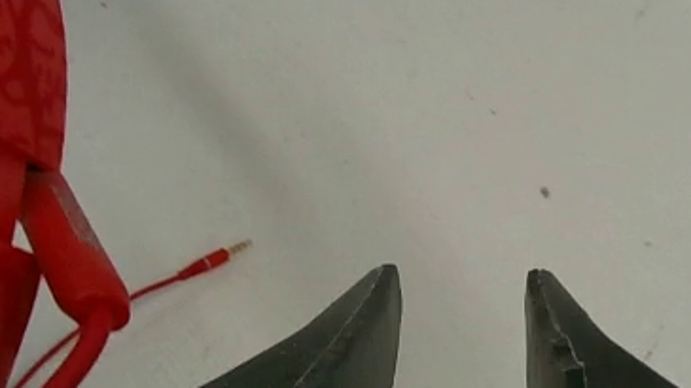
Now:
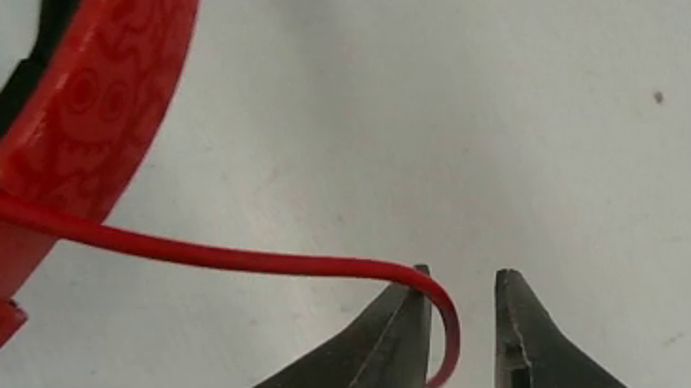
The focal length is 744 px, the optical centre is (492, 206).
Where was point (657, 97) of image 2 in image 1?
[543, 192]
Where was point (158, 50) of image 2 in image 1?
moved
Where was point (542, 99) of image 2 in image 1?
[438, 220]
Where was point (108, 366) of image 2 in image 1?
out of view
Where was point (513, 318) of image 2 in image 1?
on the gripper
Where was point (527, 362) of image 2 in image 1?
on the gripper
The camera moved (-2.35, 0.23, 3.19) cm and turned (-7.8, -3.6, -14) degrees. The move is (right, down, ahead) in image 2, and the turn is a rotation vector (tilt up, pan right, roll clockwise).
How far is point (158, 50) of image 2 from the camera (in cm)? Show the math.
Same point in image 1: it moved, so can't triangulate
Depth by eye ≈ 10.8 cm
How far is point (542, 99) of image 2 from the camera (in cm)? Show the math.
Same point in image 1: (438, 220)
Lens distortion: small
Without the rotation = (438, 220) rotated by (7.8, 3.6, 14) degrees = (495, 111)
Parallax in x = 495 − 542 = -47 px
Pixels from centre = 495 − 492 = 3 px
Depth = (focal length × move right − pixels from centre × move ahead) ÷ parallax = (744 × (-2.35) − 3 × 3.19) ÷ (-47) = (-1748.4 − 9.57) ÷ (-47) = -1757.97 ÷ (-47) = 37.4 cm
